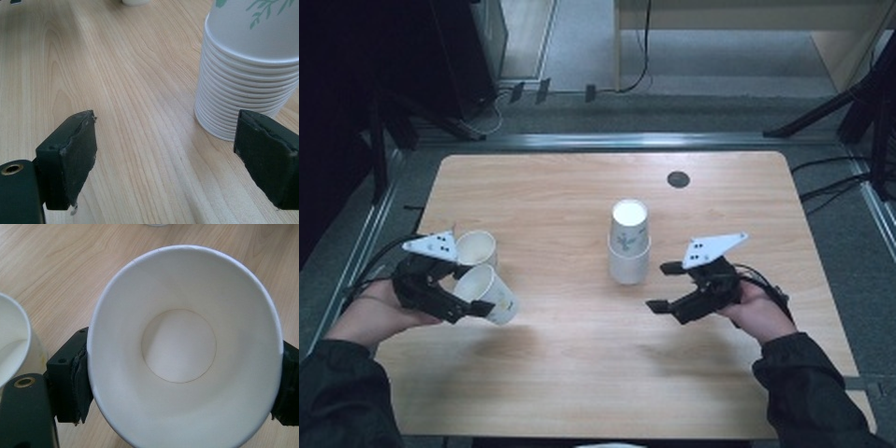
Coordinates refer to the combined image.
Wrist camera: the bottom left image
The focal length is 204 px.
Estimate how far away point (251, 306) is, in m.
0.082
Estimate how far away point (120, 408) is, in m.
0.082
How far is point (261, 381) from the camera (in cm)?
8.0
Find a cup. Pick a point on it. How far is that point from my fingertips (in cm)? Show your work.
Where the fingertips would meet: pixel (167, 349), depth: about 11.4 cm
Cup: pixel (181, 340), depth: about 12.4 cm
Ahead = object depth - fingertip depth = 12.4 - 11.4 = 1.0 cm
Right of the fingertips: about 0.9 cm
Down from the fingertips: about -0.5 cm
Straight-line distance = sqrt(ahead^2 + right^2 + down^2) = sqrt(1.0^2 + 0.9^2 + (-0.5)^2) = 1.4 cm
